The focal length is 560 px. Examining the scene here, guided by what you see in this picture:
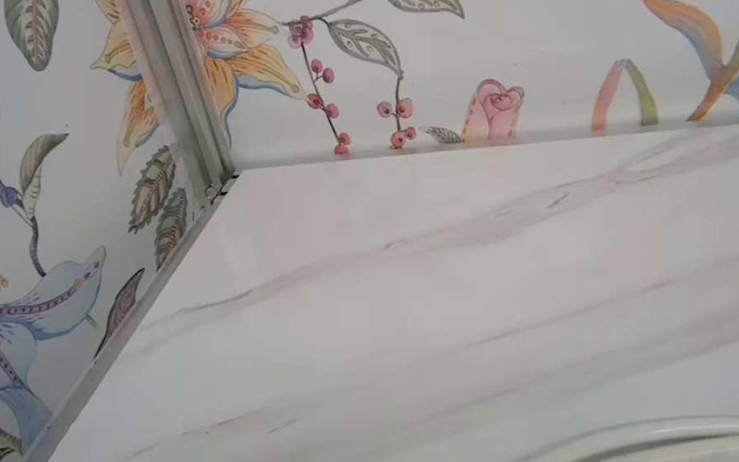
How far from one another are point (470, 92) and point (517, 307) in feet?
0.74

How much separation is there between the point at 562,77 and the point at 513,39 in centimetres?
5.0

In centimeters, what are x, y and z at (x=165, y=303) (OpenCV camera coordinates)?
(-13.8, 4.5, 37.0)

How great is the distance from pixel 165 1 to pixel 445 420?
1.331ft

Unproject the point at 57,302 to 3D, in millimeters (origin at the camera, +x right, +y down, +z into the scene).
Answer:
(-230, 49, 400)

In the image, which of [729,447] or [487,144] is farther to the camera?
[487,144]

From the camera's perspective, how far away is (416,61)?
475 mm

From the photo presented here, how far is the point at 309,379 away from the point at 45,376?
0.22m

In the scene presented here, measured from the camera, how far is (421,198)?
16.26 inches

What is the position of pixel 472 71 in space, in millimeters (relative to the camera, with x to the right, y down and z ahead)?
(86, -126, 471)

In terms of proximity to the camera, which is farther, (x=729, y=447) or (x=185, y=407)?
(x=185, y=407)

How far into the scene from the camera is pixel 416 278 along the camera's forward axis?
13.57 inches

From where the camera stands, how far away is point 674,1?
419mm

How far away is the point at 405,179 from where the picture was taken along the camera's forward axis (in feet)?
1.44

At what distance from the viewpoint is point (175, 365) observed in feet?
1.06

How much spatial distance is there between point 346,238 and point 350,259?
26mm

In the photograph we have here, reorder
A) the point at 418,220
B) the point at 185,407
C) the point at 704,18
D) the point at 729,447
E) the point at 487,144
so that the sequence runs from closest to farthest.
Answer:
the point at 729,447
the point at 185,407
the point at 418,220
the point at 704,18
the point at 487,144

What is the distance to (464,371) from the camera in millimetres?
281

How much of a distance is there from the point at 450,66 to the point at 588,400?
0.969ft

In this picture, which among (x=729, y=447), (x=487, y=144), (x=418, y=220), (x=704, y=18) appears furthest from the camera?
(x=487, y=144)

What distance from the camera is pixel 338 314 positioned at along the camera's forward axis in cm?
33.2

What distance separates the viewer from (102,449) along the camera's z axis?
11.04 inches

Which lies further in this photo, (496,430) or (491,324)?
(491,324)
